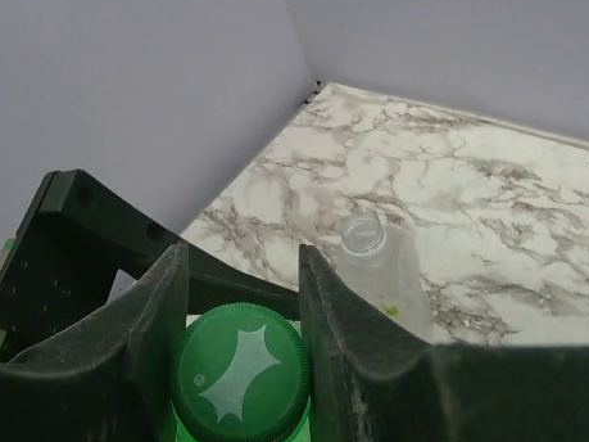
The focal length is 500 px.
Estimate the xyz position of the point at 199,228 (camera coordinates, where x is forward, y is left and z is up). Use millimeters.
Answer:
(844, 161, -11)

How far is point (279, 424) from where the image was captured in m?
0.10

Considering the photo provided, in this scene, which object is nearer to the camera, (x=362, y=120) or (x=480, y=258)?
(x=480, y=258)

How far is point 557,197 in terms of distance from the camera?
0.67m

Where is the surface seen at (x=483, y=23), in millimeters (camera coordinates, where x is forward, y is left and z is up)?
(670, -253, 265)

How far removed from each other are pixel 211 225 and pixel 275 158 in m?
0.17

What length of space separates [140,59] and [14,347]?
0.62 m

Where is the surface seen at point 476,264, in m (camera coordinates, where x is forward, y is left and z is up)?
(0.646, -0.228, -0.053)

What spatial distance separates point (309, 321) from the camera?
0.11 m

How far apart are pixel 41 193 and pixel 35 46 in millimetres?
524

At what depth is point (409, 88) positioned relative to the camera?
0.86m

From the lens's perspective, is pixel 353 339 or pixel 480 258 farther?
pixel 480 258

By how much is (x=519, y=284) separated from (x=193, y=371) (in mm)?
587

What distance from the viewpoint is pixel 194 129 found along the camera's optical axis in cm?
83.6

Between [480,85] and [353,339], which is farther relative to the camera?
[480,85]

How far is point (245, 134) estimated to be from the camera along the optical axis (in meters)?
0.93

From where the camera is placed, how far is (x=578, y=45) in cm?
61.0

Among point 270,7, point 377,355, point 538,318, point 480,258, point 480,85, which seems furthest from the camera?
point 270,7

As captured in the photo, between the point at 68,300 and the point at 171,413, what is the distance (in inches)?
4.03

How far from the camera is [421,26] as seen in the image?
0.74 metres

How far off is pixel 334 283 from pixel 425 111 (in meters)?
0.78

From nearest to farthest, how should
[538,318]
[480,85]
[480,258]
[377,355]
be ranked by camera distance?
[377,355] < [538,318] < [480,258] < [480,85]

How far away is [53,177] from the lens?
0.626 feet
